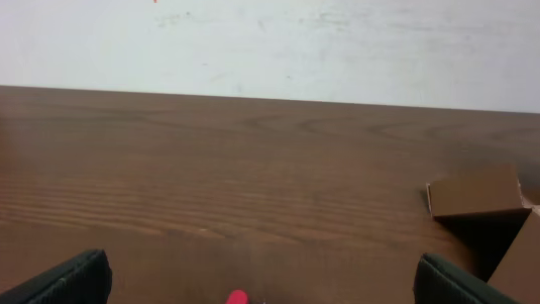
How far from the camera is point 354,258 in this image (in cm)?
31.5

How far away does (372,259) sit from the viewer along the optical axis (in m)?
0.315

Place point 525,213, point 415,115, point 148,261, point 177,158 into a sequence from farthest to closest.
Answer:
point 415,115 → point 177,158 → point 148,261 → point 525,213

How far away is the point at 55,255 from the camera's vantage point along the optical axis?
296mm

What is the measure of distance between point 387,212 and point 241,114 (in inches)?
11.63

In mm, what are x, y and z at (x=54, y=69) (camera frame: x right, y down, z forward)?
(-411, -157, 607)

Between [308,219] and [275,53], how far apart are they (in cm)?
33.5

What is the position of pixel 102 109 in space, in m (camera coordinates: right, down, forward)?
(-0.291, -0.073, 0.558)

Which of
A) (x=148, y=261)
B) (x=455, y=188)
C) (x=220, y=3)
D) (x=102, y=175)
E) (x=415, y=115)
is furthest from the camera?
(x=415, y=115)

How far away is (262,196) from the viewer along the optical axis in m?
0.385

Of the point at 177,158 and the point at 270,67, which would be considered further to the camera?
the point at 270,67

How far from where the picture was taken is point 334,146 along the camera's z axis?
19.18 inches

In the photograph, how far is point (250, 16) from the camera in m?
0.547

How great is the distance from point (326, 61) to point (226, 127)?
0.714 ft

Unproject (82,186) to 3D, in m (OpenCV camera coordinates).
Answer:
(-0.224, 0.041, 0.382)

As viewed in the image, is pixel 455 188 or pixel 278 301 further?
pixel 455 188

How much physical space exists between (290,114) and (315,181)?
0.189 m

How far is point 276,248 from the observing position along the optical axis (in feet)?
1.046

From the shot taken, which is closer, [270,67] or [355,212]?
[355,212]

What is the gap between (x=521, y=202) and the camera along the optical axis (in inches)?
9.56

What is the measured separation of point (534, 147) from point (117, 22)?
27.90 inches

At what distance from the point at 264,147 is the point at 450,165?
0.851 ft

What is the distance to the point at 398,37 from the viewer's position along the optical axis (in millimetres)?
559
